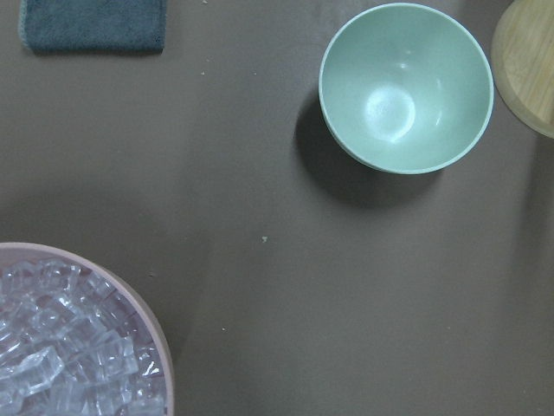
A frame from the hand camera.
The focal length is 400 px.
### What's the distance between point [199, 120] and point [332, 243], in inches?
6.3 inches

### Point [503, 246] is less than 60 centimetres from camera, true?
Yep

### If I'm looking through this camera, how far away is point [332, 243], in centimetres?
34.7 centimetres

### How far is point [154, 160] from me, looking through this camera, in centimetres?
34.9 centimetres

